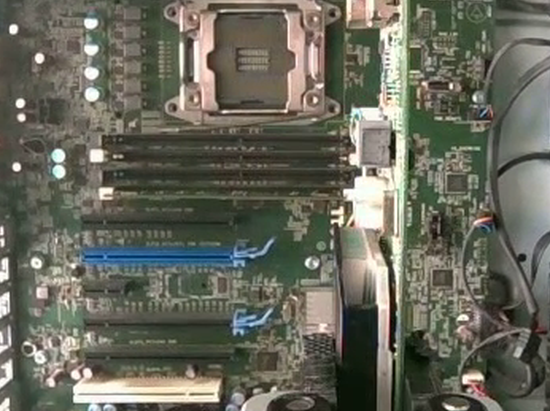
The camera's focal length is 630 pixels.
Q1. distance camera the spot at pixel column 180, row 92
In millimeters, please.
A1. The spot at pixel column 180, row 92 appears at a camera distance of 371mm.

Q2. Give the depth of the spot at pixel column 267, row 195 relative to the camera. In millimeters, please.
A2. The spot at pixel column 267, row 195 sits 367mm from the camera.

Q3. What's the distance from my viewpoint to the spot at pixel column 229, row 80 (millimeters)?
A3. Looking through the camera, the spot at pixel column 229, row 80 is about 366mm away.

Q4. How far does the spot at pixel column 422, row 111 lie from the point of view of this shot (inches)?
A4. Seen from the camera, the spot at pixel column 422, row 111 lies at a depth of 14.3in.

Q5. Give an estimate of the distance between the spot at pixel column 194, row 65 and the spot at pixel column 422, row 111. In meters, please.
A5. In the real scene, the spot at pixel column 194, row 65 and the spot at pixel column 422, row 111 are separated by 0.136m, point to point.

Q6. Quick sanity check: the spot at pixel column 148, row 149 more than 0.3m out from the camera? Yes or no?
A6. Yes

